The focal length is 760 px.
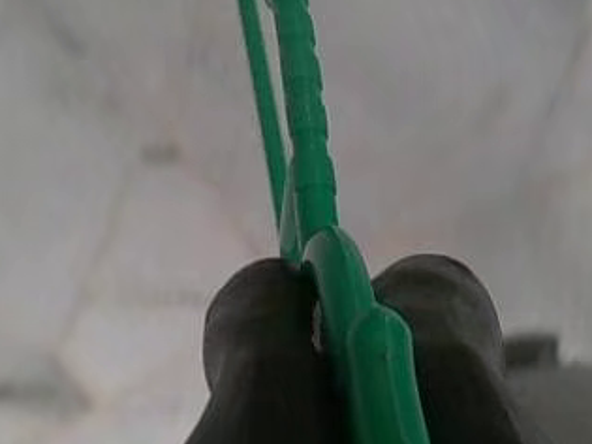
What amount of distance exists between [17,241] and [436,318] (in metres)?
0.603

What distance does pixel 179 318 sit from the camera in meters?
0.634

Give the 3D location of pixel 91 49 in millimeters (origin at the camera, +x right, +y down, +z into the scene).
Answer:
(-169, -141, 629)

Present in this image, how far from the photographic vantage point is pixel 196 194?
625 mm

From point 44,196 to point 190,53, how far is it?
0.557ft

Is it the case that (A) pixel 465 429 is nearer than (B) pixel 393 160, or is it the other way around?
(A) pixel 465 429

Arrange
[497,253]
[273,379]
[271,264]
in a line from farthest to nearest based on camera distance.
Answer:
[497,253] → [271,264] → [273,379]

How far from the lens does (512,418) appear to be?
0.077m

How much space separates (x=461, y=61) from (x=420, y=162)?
0.288ft

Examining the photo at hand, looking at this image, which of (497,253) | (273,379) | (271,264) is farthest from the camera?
(497,253)

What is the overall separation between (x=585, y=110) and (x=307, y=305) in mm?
592

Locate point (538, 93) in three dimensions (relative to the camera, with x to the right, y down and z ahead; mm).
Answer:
(195, -103, 622)

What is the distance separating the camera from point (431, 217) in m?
0.621

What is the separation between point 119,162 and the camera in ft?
2.060

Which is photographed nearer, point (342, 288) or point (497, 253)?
point (342, 288)

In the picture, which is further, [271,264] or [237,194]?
[237,194]

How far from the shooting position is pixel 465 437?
7.2cm

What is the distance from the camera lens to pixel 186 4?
0.626 m

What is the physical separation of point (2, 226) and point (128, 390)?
17.4 cm

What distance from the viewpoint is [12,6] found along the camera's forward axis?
0.633 meters

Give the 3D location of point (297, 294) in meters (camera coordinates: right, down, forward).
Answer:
(0.000, 0.008, 0.088)

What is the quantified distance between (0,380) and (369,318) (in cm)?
64.0

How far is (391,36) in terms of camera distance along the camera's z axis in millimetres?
624
